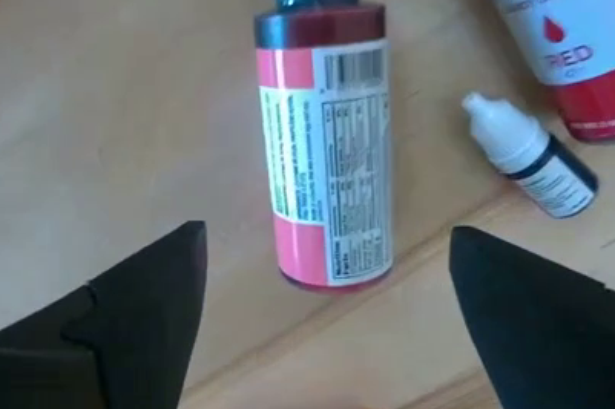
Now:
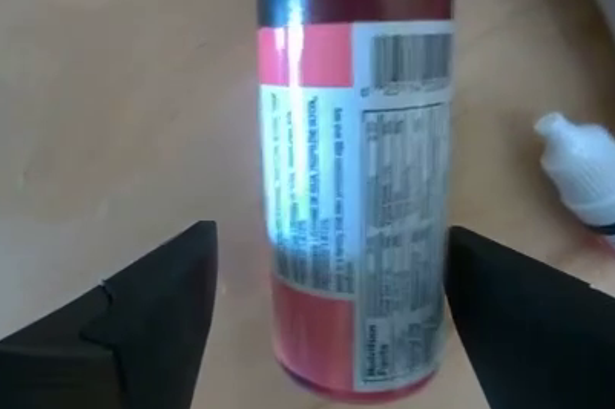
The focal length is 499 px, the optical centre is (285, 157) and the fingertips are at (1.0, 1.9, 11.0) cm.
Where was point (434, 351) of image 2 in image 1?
[382, 258]
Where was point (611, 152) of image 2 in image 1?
[514, 119]
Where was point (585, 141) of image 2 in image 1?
[494, 112]
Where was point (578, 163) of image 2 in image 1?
[491, 128]
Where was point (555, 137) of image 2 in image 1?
[474, 110]
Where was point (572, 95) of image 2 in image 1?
[490, 80]
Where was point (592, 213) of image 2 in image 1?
[506, 164]
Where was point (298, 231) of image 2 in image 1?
[286, 182]
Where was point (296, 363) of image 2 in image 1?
[290, 264]
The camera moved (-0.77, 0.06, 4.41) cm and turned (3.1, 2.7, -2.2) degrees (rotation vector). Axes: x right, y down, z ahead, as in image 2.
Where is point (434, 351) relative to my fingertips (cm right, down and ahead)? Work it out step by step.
Same point in image 1: (382, 258)
Lens distortion: small
Corrected for the turn = (382, 258) rotated by (-3.1, -2.7, 2.2) degrees = (354, 289)
Disparity in x = 354 - 434 = -80 px
Pixels from centre = 354 - 285 = 69 px
Depth = (focal length × move right - pixels from centre × move ahead) / disparity = (499 × (-0.77) - 69 × 4.41) / (-80) = (-384.23 - 304.29) / (-80) = -688.52 / (-80) = 8.6 cm
Right of the camera = (x - centre x) × depth / focal length = (434 - 285) × 8.6 / 499 = 2.6 cm
Down from the camera = (y - centre y) × depth / focal length = (351 - 157) × 8.6 / 499 = 3.3 cm
Offset = (right, down, depth) - fingertips = (2.6, 3.3, 8.6) - (1.0, 1.9, 11.0) = (1.6, 1.4, -2.4) cm
Between the fingers? maybe
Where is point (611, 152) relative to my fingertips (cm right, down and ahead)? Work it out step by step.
Same point in image 1: (514, 119)
Lens distortion: small
Corrected for the turn = (514, 119) rotated by (-3.1, -2.7, 2.2) degrees = (486, 155)
Disparity in x = 486 - 611 = -125 px
Pixels from centre = 486 - 285 = 201 px
Depth = (focal length × move right - pixels from centre × move ahead) / disparity = (499 × (-0.77) - 201 × 4.41) / (-125) = (-384.23 - 886.41) / (-125) = -1270.64 / (-125) = 10.2 cm
Right of the camera = (x - centre x) × depth / focal length = (611 - 285) × 10.2 / 499 = 6.7 cm
Down from the camera = (y - centre y) × depth / focal length = (152 - 157) × 10.2 / 499 = -0.1 cm
Offset = (right, down, depth) - fingertips = (6.7, -0.1, 10.2) - (1.0, 1.9, 11.0) = (5.7, -2.0, -0.8) cm
Between the fingers? no
